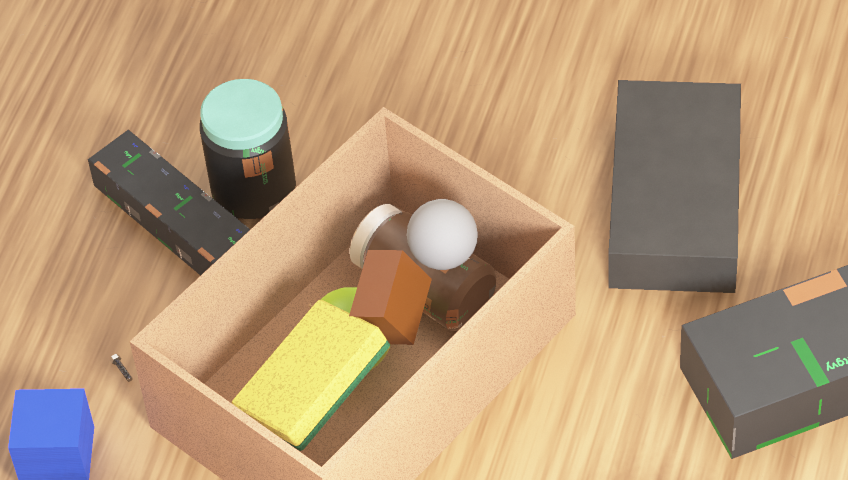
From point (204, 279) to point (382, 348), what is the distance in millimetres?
151

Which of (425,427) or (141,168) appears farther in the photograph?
(141,168)

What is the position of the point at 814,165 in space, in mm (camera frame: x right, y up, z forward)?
(334, 64, 2323)

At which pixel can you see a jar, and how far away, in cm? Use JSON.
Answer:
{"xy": [246, 148], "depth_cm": 224.1}

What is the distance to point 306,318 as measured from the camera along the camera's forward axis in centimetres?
213.8

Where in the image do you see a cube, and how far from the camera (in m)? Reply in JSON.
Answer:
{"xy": [51, 434], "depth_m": 2.129}

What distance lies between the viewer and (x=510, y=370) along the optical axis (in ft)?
7.19

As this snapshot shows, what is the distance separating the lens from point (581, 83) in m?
2.39

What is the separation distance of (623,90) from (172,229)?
15.81 inches

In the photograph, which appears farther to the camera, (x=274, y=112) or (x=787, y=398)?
(x=274, y=112)

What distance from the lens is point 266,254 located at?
218.6cm

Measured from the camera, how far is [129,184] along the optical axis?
230.0 centimetres

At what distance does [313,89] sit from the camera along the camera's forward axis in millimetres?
2404

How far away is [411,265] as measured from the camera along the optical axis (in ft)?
7.01

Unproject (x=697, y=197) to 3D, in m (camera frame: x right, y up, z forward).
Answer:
(0.226, 0.035, 2.246)

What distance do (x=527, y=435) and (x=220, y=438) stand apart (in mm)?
250

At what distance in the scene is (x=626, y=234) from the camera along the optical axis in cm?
222.6

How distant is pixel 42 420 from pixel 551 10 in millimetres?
623
